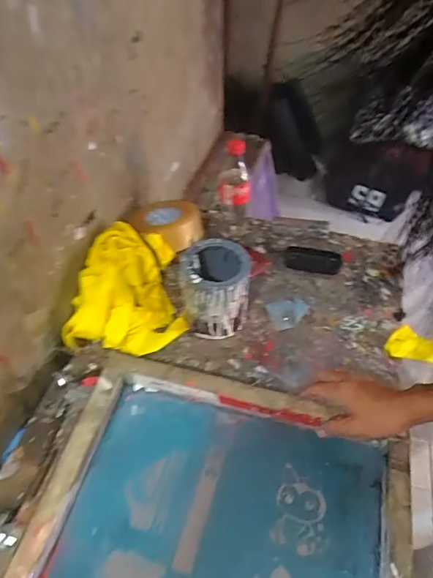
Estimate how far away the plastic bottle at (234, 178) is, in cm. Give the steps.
Endpoints: (236, 137), (236, 218)
True span: about 16.3 cm
Apparent span = 218 - 137 = 81 px
Focal length: about 440 px
Distance from the camera = focal length * true span / apparent span = 440 * 16.3 / 81 = 88.5 cm
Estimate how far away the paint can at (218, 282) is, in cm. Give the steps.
Endpoints: (214, 238), (214, 339)
True span: about 17.3 cm
Apparent span = 339 - 238 = 101 px
Distance from the camera = focal length * true span / apparent span = 440 * 17.3 / 101 = 75.4 cm
